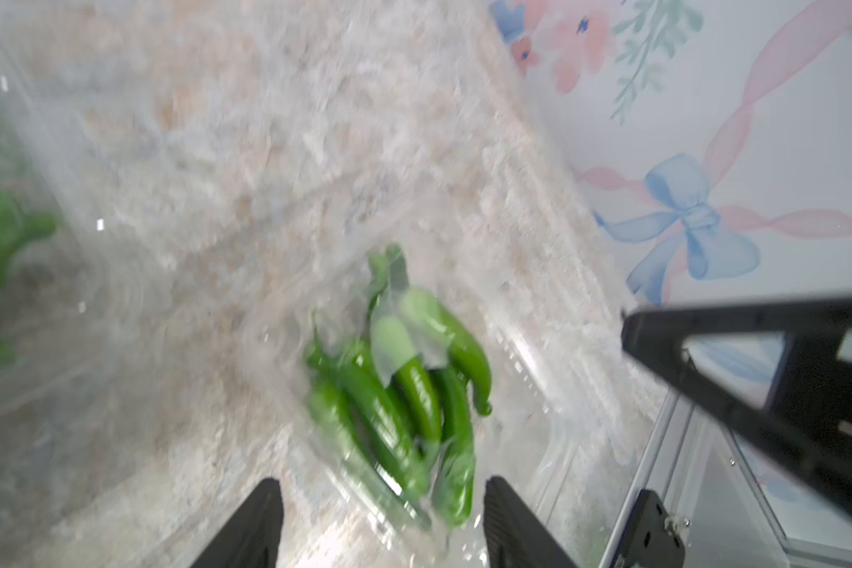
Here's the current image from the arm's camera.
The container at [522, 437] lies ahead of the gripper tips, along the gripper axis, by 13.4 centimeters.
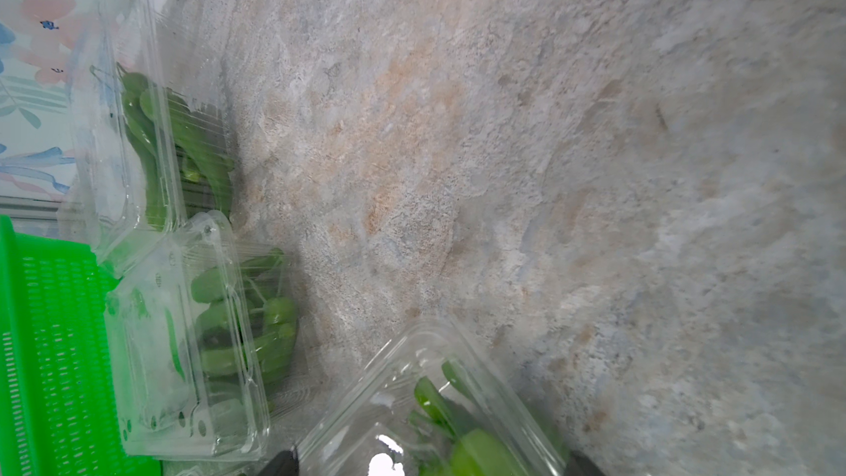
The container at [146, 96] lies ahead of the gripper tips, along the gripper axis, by 19.5 centimeters.
